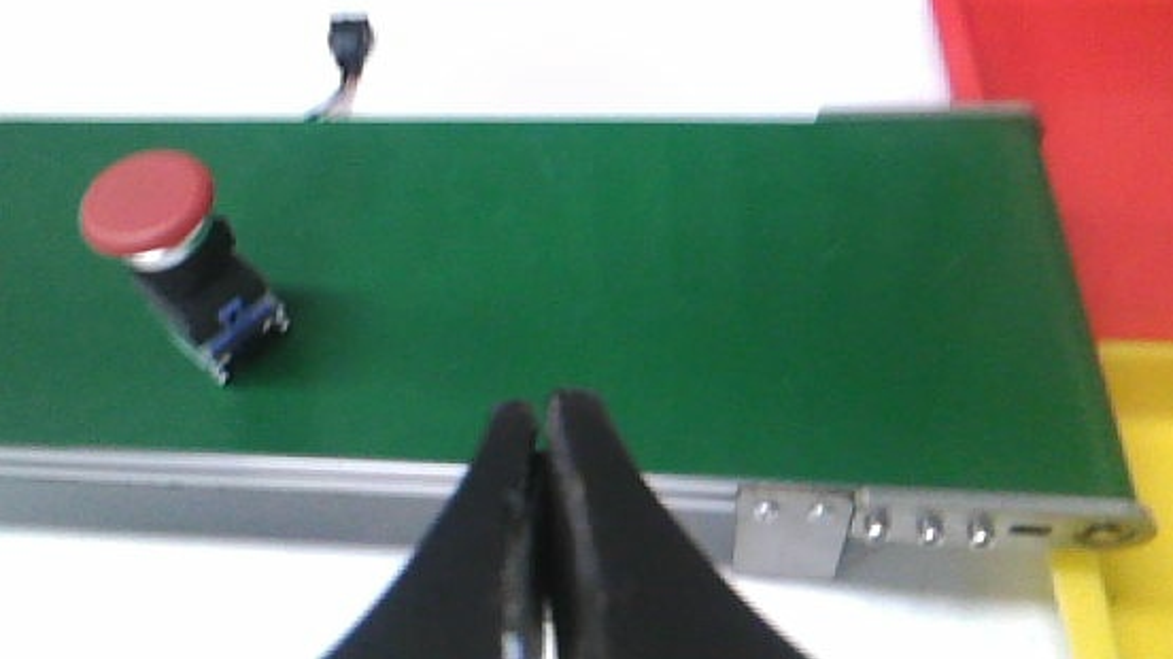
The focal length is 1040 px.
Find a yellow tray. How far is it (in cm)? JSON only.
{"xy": [1140, 606], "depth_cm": 33.7}
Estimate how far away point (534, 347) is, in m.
0.344
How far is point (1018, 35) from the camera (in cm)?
50.5
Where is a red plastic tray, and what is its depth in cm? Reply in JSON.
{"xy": [1078, 7], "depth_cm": 51.4}
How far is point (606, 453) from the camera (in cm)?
9.7
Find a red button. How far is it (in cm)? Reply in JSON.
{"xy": [143, 207], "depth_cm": 30.1}
